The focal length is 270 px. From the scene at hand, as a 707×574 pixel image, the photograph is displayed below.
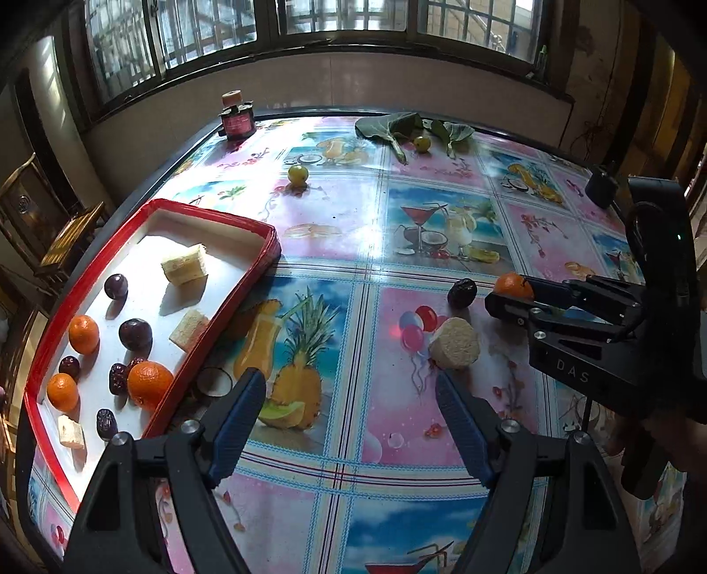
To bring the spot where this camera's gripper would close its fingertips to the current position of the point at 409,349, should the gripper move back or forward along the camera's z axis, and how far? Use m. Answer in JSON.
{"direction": "forward", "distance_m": 0.044}

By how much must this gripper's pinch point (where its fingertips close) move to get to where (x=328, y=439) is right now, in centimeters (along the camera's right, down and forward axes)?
(-1.2, 4.8, 1.4)

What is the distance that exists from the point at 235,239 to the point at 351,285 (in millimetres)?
115

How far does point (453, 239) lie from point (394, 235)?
55 millimetres

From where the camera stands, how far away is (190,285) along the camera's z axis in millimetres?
204

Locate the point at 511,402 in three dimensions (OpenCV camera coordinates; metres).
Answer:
(0.108, 0.070, 0.150)

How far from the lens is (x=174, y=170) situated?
1.119 feet

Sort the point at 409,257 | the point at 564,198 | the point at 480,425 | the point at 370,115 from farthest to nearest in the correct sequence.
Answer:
the point at 370,115 → the point at 564,198 → the point at 409,257 → the point at 480,425

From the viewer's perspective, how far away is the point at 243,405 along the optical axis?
0.090 m

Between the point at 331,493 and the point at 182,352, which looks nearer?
the point at 331,493

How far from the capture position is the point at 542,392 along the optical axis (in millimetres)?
152

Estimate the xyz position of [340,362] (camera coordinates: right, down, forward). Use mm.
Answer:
(-7, 41, 171)

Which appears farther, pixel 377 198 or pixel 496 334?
pixel 377 198

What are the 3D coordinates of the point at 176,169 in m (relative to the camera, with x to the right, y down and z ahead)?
(-0.284, -0.210, 0.341)

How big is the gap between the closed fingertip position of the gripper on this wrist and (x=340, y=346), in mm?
47

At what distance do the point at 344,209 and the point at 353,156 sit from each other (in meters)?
0.120

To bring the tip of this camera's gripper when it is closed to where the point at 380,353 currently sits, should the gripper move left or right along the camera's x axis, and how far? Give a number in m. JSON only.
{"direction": "right", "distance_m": 0.019}

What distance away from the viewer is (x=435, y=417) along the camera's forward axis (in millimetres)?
149

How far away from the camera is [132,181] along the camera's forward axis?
1.157 m

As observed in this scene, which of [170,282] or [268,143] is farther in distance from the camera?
[268,143]

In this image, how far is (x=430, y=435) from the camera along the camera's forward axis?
0.471 ft

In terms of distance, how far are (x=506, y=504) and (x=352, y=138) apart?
1.380 feet

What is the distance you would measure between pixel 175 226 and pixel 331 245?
0.593 feet

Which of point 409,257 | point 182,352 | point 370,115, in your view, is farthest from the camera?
point 370,115

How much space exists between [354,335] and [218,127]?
52.0 cm

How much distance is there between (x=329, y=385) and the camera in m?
0.163

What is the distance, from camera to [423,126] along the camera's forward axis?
361mm
